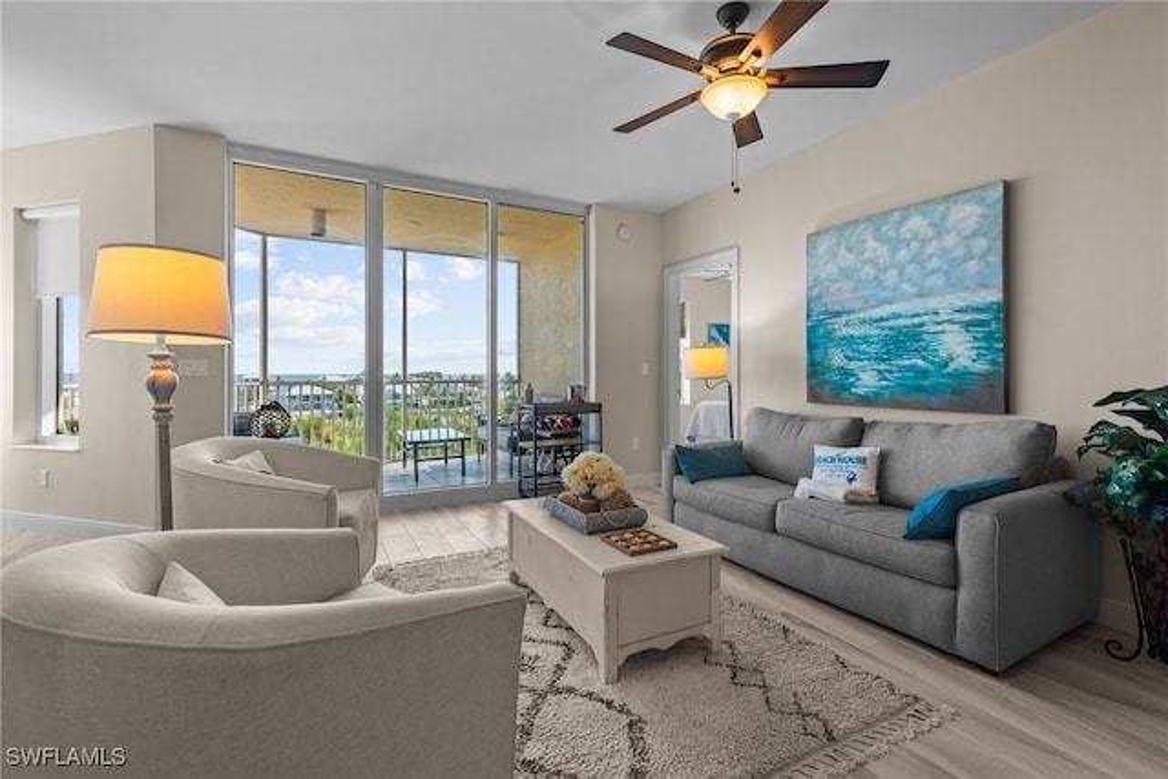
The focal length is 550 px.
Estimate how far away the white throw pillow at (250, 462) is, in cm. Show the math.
Opposite edges: (216, 460), (276, 472)
Real span ≈ 30.2 cm
Span in pixels = sqrt((276 - 216)^2 + (472 - 460)^2) = 61 px
Distance = focal length * real span / span in pixels = 550 * 30.2 / 61 = 272.3 cm
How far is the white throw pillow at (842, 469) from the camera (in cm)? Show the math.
Opposite edges: (812, 469), (879, 469)
Real span ≈ 35.9 cm
Span in pixels = 879 - 812 = 67 px
Distance = focal length * real span / span in pixels = 550 * 35.9 / 67 = 294.7 cm
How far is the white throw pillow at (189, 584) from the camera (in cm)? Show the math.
Opposite edges: (156, 589), (226, 604)
Real span ≈ 14.3 cm
Span in pixels = sqrt((226 - 156)^2 + (604 - 589)^2) = 72 px
Distance = focal length * real span / span in pixels = 550 * 14.3 / 72 = 109.2 cm
